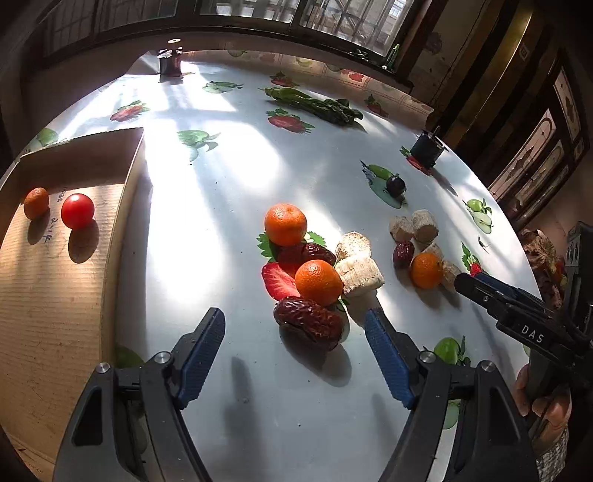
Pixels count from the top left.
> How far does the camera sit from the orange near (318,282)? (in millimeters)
Approximately 143 mm.
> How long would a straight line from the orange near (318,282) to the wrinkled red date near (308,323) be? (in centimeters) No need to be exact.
~3 cm
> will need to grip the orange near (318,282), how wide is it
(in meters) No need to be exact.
Maybe 0.03 m.
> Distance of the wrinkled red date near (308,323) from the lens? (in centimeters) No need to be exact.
12 cm.
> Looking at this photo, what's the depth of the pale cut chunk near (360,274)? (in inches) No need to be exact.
Looks like 6 in.
